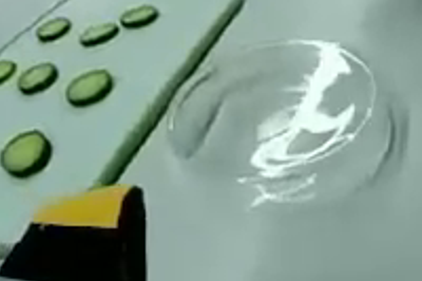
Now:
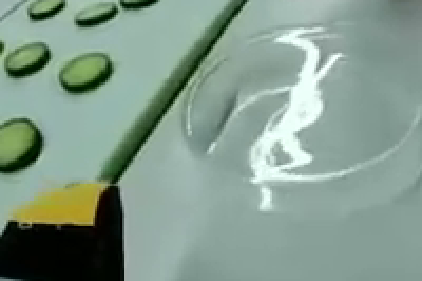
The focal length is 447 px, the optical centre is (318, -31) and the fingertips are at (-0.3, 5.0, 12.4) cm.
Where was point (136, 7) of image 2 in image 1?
[135, 26]
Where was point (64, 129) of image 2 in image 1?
[70, 139]
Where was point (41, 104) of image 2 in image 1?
[50, 117]
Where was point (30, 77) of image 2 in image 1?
[40, 93]
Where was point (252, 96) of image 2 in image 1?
[235, 103]
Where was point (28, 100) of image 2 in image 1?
[39, 114]
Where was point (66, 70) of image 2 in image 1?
[72, 87]
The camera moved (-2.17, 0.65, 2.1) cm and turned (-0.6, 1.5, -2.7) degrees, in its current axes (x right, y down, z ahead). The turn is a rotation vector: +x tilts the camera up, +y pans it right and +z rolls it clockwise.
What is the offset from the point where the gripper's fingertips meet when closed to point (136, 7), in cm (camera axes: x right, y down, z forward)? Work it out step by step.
In image 1: (135, 26)
Lens distortion: too large to triangulate
Depth ~ 29.0 cm
Right of the camera ~ -12.6 cm
Down from the camera ~ 2.6 cm
From the fingertips = (right, down, depth) - fingertips = (-12.6, 2.6, 29.0) - (-0.3, 5.0, 12.4) = (-12.3, -2.4, 16.6) cm
Between the fingers? no
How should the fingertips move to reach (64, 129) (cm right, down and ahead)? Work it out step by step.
In image 1: (70, 139)
Lens distortion: too large to triangulate
Depth ~ 17.8 cm
Right of the camera ~ -12.1 cm
Down from the camera ~ 7.6 cm
From the fingertips = (right, down, depth) - fingertips = (-12.1, 7.6, 17.8) - (-0.3, 5.0, 12.4) = (-11.8, 2.6, 5.4) cm
Between the fingers? no
